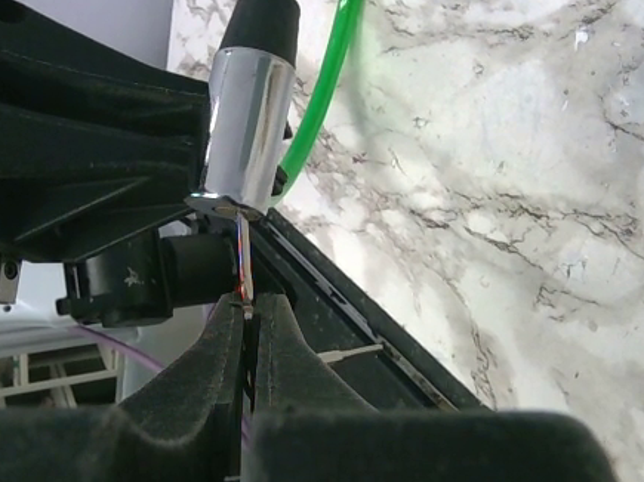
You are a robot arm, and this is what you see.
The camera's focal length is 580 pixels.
Input: How far away from the viewer does the surface at <385, 201> sit in centimeters? Roughly is fine.
Output: 35 cm.
Input: Out of the surface at <594, 247> and the surface at <110, 451>, which is closer in?
Output: The surface at <110, 451>.
Input: If I drew a straight line from the surface at <136, 195> to the surface at <101, 142>, how long would it be in centimeters? Roughly is fine.
Output: 3 cm.
Input: By how much does the camera's distance to the surface at <308, 172> exceed its distance to the surface at <601, 158> in centimeters? Roughly is fine.
Output: 18 cm.
Input: farther from camera: the surface at <136, 195> than the surface at <101, 142>?
Output: Yes.
